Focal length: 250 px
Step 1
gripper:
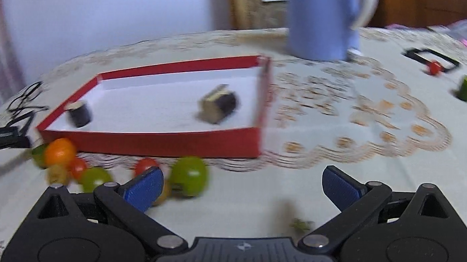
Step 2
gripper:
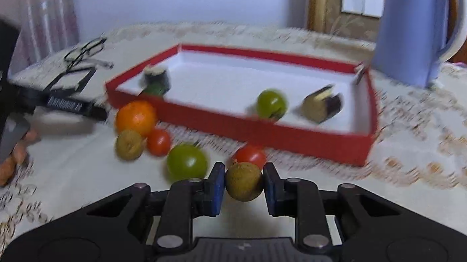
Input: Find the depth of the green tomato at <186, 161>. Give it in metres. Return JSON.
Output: {"value_m": 0.178}
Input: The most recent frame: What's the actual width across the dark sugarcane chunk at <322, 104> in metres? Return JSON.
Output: {"value_m": 0.033}
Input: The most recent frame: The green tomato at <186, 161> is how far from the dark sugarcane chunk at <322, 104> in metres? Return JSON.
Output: {"value_m": 0.149}
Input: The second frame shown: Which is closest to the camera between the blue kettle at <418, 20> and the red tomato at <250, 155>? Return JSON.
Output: {"value": "red tomato"}
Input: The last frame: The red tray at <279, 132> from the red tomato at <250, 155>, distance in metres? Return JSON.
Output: {"value_m": 0.036}
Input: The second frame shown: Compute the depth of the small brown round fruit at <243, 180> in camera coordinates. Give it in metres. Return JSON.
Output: {"value_m": 0.119}
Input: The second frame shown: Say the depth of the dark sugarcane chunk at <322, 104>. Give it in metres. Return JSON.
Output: {"value_m": 0.249}
